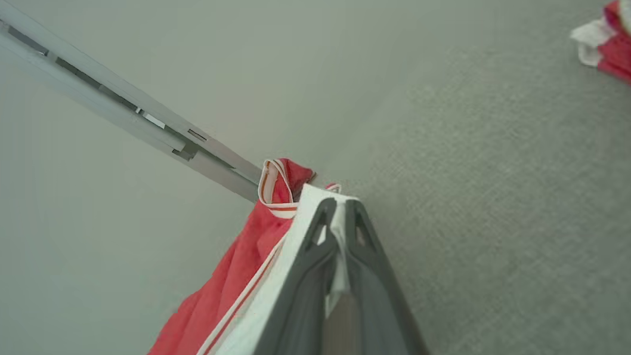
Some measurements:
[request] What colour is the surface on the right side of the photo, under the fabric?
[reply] Grey
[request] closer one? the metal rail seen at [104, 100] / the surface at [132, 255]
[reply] The metal rail seen at [104, 100]
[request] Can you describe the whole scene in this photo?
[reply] A dark gripper reaches in from the bottom edge towards a piece of red and white fabric on a plain grey surface. A bit more red and white fabric shows at the upper right edge. A pale metal rail with slots runs diagonally across the upper left.
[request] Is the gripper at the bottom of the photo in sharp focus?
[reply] No, it looks blurry.
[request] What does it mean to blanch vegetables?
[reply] Boil briefly, then cool in ice water.
